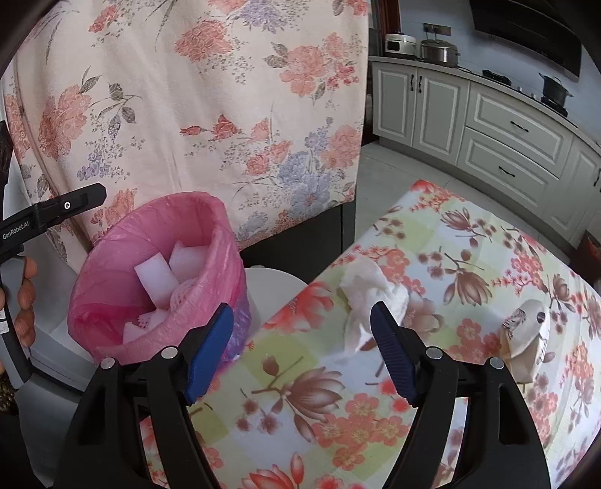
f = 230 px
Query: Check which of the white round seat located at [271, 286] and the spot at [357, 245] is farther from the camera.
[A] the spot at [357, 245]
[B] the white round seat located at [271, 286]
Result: B
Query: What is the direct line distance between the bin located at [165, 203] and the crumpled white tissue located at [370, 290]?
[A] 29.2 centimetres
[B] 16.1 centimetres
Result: A
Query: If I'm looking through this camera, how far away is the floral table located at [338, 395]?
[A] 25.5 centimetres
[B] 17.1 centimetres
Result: B
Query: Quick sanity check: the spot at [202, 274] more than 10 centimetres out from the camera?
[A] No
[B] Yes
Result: B
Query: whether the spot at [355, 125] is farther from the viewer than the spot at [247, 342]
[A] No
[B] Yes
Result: B
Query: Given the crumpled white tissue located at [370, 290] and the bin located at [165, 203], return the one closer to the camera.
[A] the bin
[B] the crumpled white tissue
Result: B
